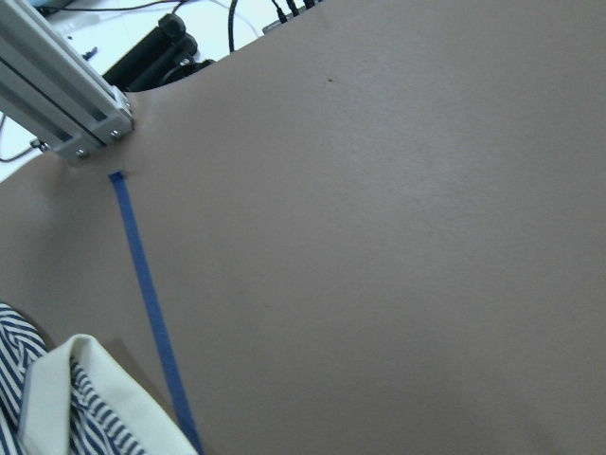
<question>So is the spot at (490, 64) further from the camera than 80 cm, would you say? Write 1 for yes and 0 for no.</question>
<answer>0</answer>
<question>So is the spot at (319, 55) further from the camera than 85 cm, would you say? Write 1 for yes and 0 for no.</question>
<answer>0</answer>
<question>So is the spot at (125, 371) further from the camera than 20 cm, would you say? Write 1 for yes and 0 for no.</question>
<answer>1</answer>
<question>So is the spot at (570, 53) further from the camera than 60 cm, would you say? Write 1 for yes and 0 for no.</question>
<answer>0</answer>
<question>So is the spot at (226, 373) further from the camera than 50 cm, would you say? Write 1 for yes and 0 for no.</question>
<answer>0</answer>
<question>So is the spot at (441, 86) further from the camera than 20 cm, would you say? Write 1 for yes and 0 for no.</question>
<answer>1</answer>
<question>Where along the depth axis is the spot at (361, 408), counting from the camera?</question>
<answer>approximately 24.4 cm</answer>
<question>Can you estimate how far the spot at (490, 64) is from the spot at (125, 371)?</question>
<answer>approximately 32.5 cm</answer>
